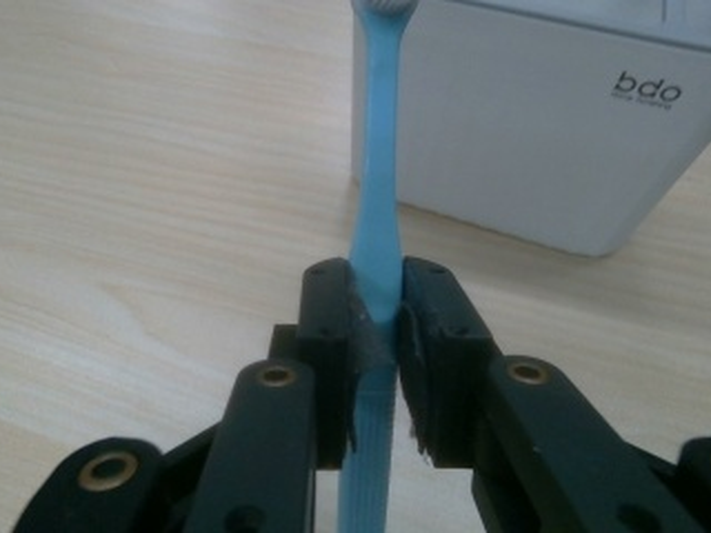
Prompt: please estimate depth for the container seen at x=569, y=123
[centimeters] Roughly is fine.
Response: Around 19 centimeters.

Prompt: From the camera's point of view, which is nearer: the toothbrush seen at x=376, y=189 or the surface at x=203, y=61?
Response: The toothbrush seen at x=376, y=189 is in front.

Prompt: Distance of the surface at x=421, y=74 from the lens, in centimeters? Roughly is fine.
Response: Maybe 19 centimeters.

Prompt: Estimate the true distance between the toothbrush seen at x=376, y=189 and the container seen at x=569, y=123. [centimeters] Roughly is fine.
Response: 12 centimeters or so.

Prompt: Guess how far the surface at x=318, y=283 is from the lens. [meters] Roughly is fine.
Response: I'd say 0.10 meters.

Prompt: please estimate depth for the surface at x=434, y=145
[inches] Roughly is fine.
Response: Depth: 9 inches.

